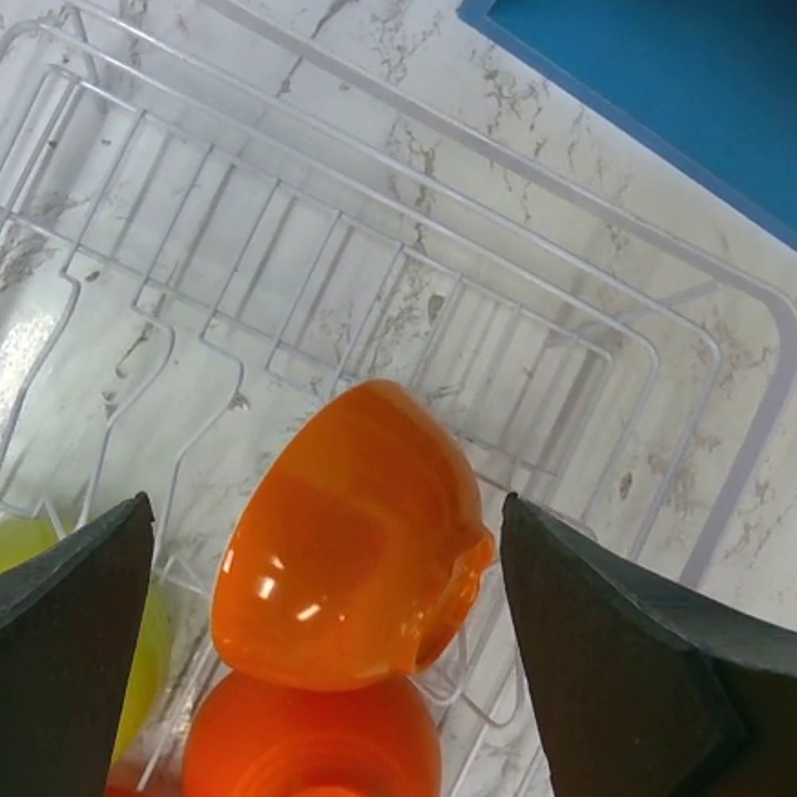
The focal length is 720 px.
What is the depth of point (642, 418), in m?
0.349
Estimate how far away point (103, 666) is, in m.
0.118
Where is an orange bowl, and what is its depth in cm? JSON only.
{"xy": [360, 553], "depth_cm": 21.3}
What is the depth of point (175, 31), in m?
0.314
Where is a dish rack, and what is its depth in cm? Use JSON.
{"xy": [141, 234], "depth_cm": 31.7}
